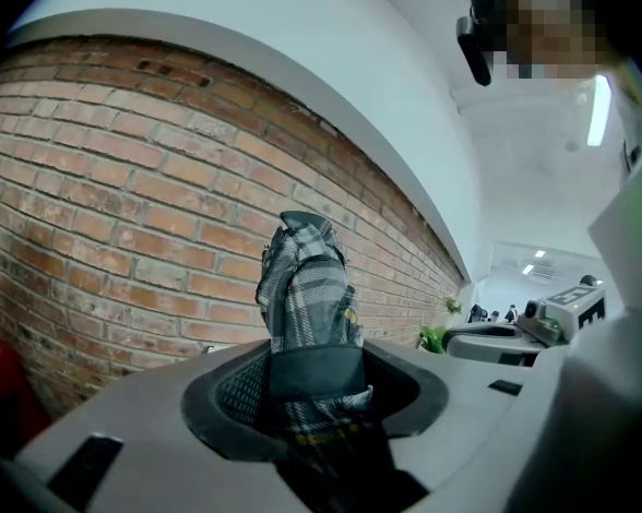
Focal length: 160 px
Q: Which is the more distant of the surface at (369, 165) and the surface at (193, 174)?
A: The more distant is the surface at (369, 165).
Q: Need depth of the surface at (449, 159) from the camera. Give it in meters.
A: Roughly 0.790 m.
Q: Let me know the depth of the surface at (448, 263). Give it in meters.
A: The camera is 1.494 m from the surface at (448, 263).
